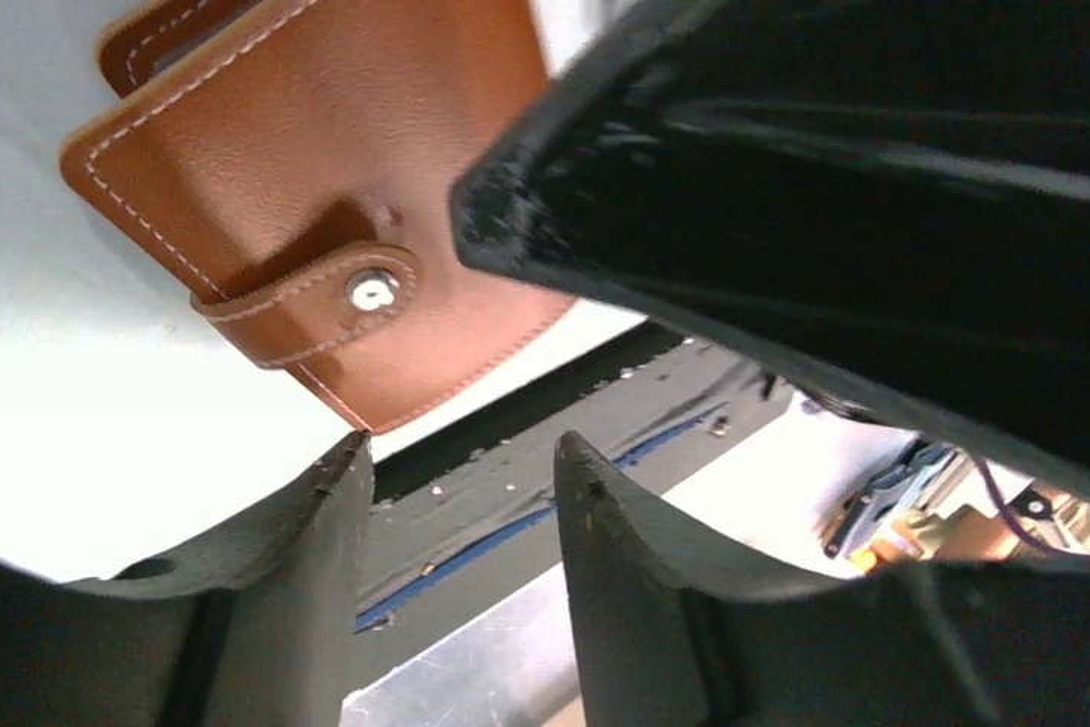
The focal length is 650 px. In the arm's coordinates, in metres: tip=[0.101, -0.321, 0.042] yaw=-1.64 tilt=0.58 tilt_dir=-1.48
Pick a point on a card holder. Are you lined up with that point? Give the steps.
Card holder: pixel (270, 162)
Spot straight below the gripper: (414, 388)
Offset right in the picture ≈ -0.024 m
Offset up in the picture ≈ 0.069 m
Picture right, in the arm's axes = (cos(yaw), sin(yaw)) = (cos(-1.64), sin(-1.64)) = (-0.069, -0.998)
Picture up, in the arm's axes = (-sin(yaw), cos(yaw)) = (0.998, -0.069)
Move = offset right × picture right + offset up × picture up = -0.024 × (-0.069, -0.998) + 0.069 × (0.998, -0.069) = (0.071, 0.019) m
Target = tip + move = (0.101, -0.321) + (0.071, 0.019) = (0.172, -0.302) m
Length of the move = √(0.071² + 0.019²) = 0.073 m
Lined up (within 0.02 m)? 0.073 ≥ 0.02, so no
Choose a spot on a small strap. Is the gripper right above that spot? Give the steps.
Small strap: pixel (297, 317)
Spot straight below the gripper: (414, 388)
Offset right in the picture ≈ -0.025 m
Offset up in the picture ≈ 0.037 m
Picture right, in the arm's axes = (cos(yaw), sin(yaw)) = (cos(-1.64), sin(-1.64)) = (-0.069, -0.998)
Picture up, in the arm's axes = (-sin(yaw), cos(yaw)) = (0.998, -0.069)
Move = offset right × picture right + offset up × picture up = -0.025 × (-0.069, -0.998) + 0.037 × (0.998, -0.069) = (0.039, 0.022) m
Target = tip + move = (0.101, -0.321) + (0.039, 0.022) = (0.140, -0.299) m
Length of the move = √(0.039² + 0.022²) = 0.045 m
Lined up (within 0.02 m)? 0.045 ≥ 0.02, so no
